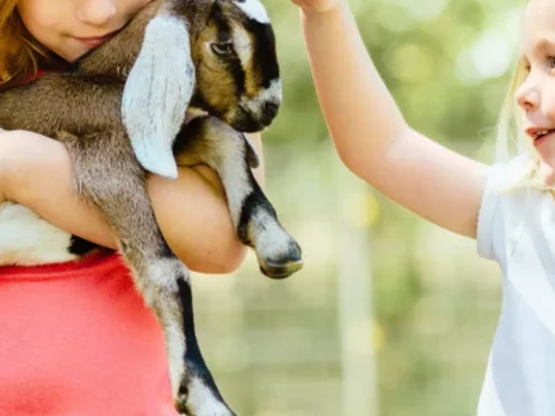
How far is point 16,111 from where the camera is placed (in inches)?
110

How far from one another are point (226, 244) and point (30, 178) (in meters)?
0.39

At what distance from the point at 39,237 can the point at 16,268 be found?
0.07m

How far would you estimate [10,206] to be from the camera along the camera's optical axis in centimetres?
267

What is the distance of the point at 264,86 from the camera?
2.71m

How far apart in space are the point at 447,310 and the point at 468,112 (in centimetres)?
229

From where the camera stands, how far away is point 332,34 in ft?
8.92

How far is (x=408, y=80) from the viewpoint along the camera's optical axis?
40.2 feet

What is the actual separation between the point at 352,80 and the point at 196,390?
70 centimetres

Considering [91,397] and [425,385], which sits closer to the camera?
[91,397]

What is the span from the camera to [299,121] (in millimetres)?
12727

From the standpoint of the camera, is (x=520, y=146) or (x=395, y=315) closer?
(x=520, y=146)

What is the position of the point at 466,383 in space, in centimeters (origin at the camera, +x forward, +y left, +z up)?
(1142, -152, -141)

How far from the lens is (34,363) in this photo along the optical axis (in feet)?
8.30

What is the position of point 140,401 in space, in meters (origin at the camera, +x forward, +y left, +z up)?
(2.58, 0.25, -0.35)

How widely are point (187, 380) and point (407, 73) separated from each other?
9991 millimetres

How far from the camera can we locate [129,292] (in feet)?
8.76

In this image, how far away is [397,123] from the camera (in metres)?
2.78

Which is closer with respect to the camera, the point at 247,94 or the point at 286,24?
the point at 247,94

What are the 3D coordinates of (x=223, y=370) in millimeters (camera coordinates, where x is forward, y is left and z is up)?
(11178, 427, -1285)

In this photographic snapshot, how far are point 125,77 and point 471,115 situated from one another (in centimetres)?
1047
